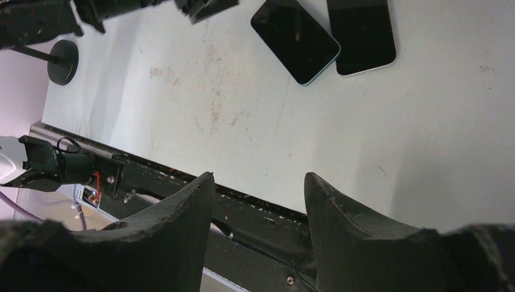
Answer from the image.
What's the distance from the claw tips to the phone @ [303, 45]? Round it.
Answer:
Estimated at 11 inches.
